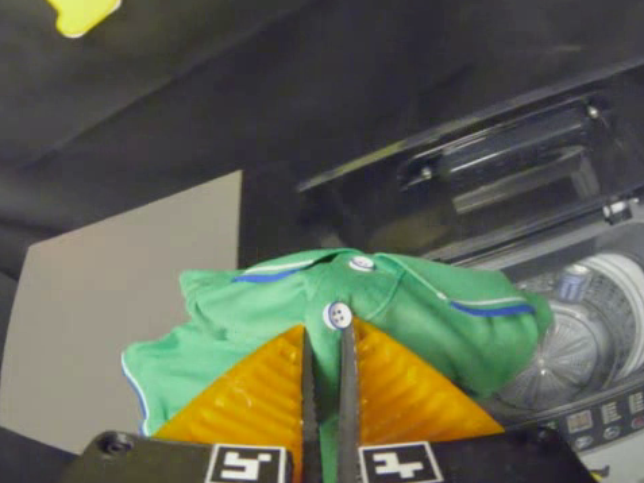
Estimate the real-world distance between pixel (153, 68) and pixel (560, 192). [m] 0.600 meters
How far apart, point to point, are pixel (593, 37) and pixel (335, 140) in m? 0.545 meters
I want to know how far pixel (434, 378) is from the camera. [m] 0.110 meters
Of pixel (146, 138) and pixel (43, 82), which has the smaller depth? pixel (43, 82)
What's the distance to pixel (335, 140) from the camera position in m? 0.824 meters
What is the true 3D distance from pixel (43, 82) to pixel (434, 378) in m? 0.744 meters
Please tell me the depth of pixel (593, 37) as seen from the camera. [m] 0.562 meters
